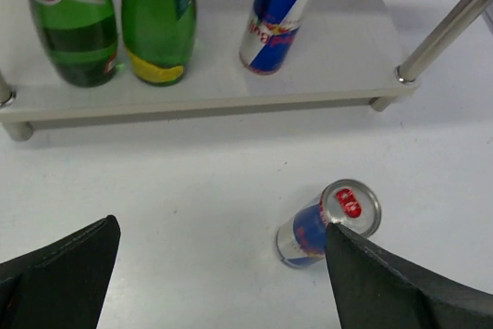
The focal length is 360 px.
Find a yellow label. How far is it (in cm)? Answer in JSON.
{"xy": [147, 71], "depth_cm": 34.6}
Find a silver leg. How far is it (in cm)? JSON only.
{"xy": [19, 132], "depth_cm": 37.5}
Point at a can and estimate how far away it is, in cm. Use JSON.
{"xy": [349, 204], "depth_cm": 29.2}
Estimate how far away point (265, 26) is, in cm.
34.9
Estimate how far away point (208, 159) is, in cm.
42.8
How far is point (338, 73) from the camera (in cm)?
43.5
